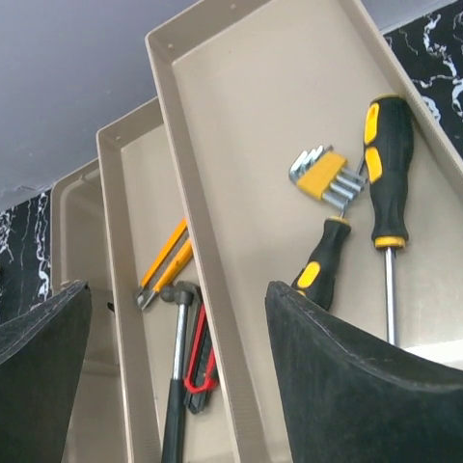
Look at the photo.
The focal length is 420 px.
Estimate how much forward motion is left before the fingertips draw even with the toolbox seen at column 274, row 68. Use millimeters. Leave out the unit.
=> 255
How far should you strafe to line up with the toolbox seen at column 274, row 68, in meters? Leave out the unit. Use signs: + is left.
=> -0.083
